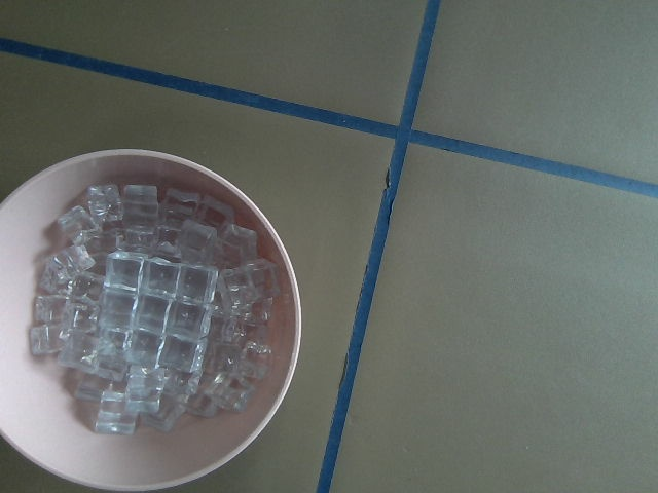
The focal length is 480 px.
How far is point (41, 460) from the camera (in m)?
0.282
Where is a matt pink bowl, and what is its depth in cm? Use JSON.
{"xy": [42, 423], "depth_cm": 30.6}
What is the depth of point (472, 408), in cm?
38.0
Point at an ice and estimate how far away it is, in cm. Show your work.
Pixel: (115, 420)
Endpoints: (113, 433), (122, 393)
Apparent span = √((122 - 113)² + (433 - 393)²) = 41 px
Physical span ≈ 2.8 cm
Distance from the camera = focal length × physical span / apparent span = 480 × 2.8 / 41 = 32.8 cm
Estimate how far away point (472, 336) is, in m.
0.379
